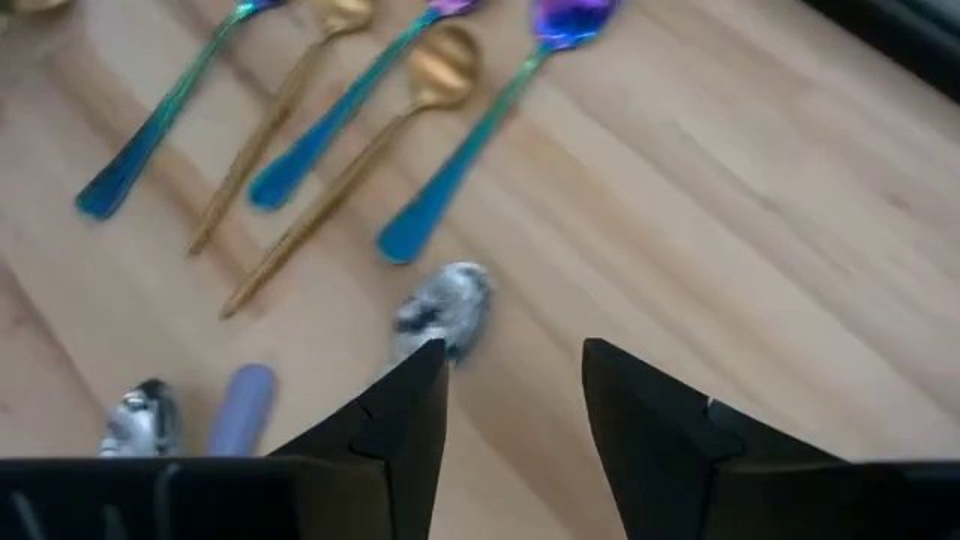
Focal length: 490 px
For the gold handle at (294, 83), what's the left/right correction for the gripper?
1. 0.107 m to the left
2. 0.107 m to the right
1
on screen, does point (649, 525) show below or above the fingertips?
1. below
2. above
1
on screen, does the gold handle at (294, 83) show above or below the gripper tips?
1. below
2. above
2
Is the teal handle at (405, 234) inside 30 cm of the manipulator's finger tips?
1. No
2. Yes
2
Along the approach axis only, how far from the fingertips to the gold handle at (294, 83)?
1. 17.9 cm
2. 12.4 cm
1
